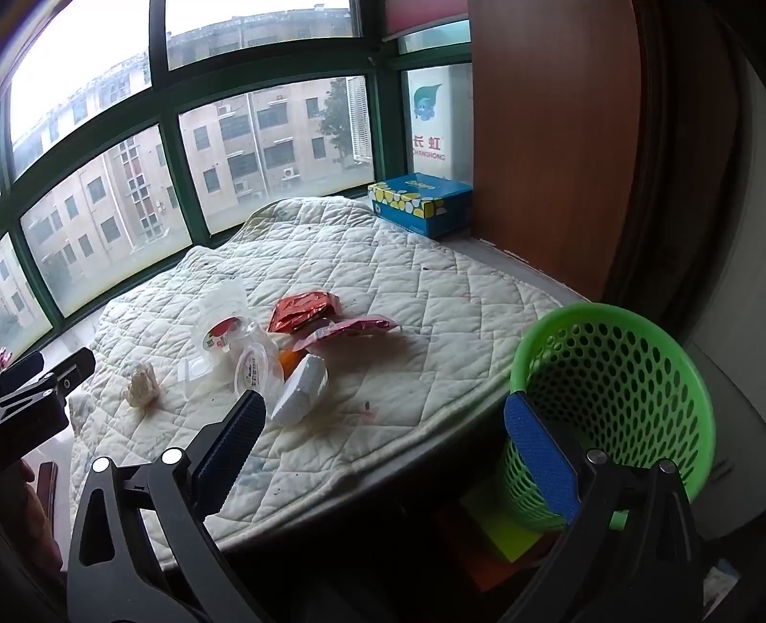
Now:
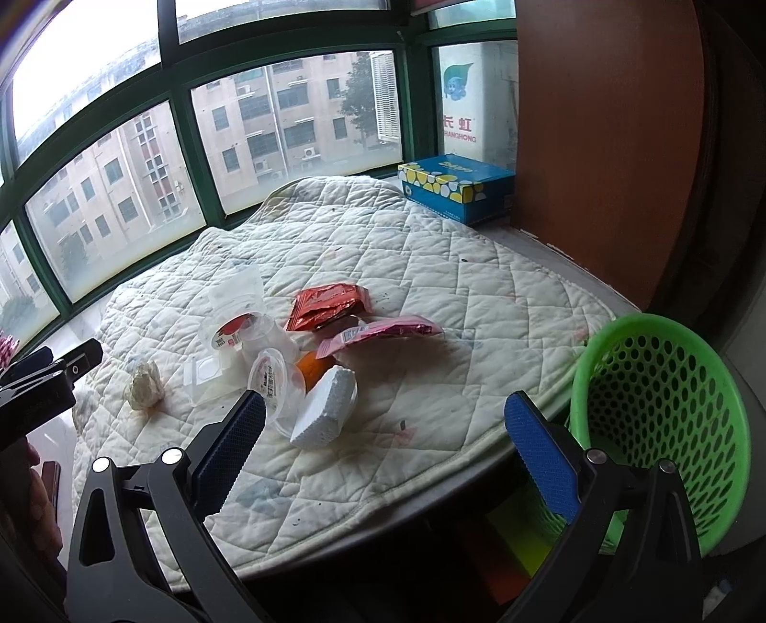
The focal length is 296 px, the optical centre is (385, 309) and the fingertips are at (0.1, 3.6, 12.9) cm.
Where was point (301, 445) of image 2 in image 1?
[280, 422]
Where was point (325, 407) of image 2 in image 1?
[298, 384]
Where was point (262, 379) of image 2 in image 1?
[247, 371]
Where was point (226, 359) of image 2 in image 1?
[215, 358]
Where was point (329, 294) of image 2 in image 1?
[304, 300]
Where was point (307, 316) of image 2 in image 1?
[285, 320]
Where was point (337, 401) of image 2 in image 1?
[309, 380]
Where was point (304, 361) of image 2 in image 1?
[283, 355]
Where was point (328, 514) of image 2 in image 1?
[304, 483]
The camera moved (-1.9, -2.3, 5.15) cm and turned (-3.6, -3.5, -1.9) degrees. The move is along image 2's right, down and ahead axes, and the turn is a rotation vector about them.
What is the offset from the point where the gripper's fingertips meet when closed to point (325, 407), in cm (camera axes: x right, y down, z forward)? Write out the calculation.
Same point in image 1: (298, 384)
Lens distortion: small
Without the rotation = (298, 384) rotated by (3.6, 3.5, 1.9) degrees = (316, 361)
Parallax in y = 361 - 407 = -46 px
Pixels from centre = 361 - 309 = 52 px
Depth = (focal length · move down - pixels from centre · move ahead) / parallax = (296 · (-2.3) - 52 · 5.15) / (-46) = (-680.8 - 267.8) / (-46) = -948.6 / (-46) = 20.6 cm
Right of the camera ≈ -4.4 cm
Down from the camera ≈ 7.2 cm
Offset = (right, down, depth) - fingertips = (-4.4, 7.2, 20.6) - (0.1, 3.6, 12.9) = (-4.5, 3.6, 7.7) cm
Between the fingers? no
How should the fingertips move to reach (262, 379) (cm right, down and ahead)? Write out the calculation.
Same point in image 1: (247, 371)
Lens distortion: small
Without the rotation = (247, 371) rotated by (3.6, 3.5, 1.9) degrees = (268, 346)
Parallax in y = 346 - 379 = -33 px
Pixels from centre = 346 - 309 = 37 px
Depth = (focal length · move down - pixels from centre · move ahead) / parallax = (296 · (-2.3) - 37 · 5.15) / (-33) = (-680.8 - 190.55) / (-33) = -871.35 / (-33) = 26.4 cm
Right of the camera ≈ -12.0 cm
Down from the camera ≈ 6.7 cm
Offset = (right, down, depth) - fingertips = (-12.0, 6.7, 26.4) - (0.1, 3.6, 12.9) = (-12.1, 3.1, 13.5) cm
Between the fingers? no
